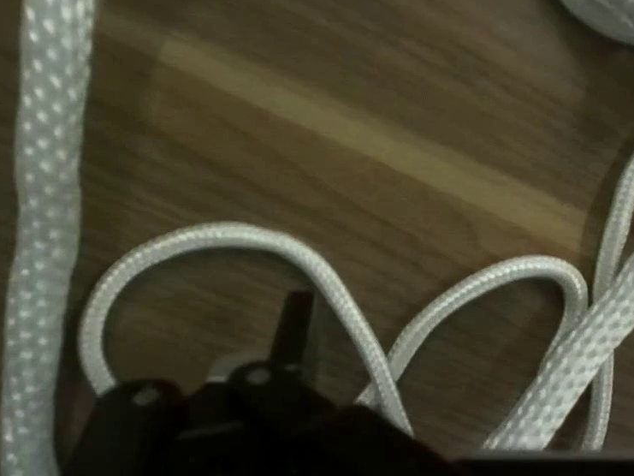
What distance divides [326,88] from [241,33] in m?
0.026

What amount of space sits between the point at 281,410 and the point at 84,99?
0.315ft

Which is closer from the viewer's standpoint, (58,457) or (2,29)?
(2,29)

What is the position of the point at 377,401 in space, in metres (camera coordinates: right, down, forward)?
(0.019, 0.051, 0.197)

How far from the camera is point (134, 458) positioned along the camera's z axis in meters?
0.095

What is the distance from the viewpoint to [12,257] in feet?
0.570

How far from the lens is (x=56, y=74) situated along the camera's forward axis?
0.151 meters

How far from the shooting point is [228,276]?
0.181m

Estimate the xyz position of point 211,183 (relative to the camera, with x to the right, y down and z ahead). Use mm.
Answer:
(-28, -15, 173)

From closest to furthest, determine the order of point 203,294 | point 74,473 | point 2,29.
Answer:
point 74,473 → point 2,29 → point 203,294

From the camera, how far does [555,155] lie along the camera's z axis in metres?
0.180

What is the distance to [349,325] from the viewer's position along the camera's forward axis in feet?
0.611

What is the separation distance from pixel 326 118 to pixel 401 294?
57 millimetres

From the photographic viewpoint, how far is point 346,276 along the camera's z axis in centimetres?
18.5

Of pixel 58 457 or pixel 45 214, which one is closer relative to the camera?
pixel 45 214

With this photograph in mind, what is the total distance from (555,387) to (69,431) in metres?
0.145

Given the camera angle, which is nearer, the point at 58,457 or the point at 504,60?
the point at 504,60

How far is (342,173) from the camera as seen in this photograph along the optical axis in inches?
6.92

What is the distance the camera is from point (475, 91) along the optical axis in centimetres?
17.3

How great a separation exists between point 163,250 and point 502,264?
98 mm

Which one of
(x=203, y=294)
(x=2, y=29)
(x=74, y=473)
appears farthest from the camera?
(x=203, y=294)

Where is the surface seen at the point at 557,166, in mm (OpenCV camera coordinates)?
(72, -21, 181)

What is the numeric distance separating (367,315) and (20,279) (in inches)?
3.73
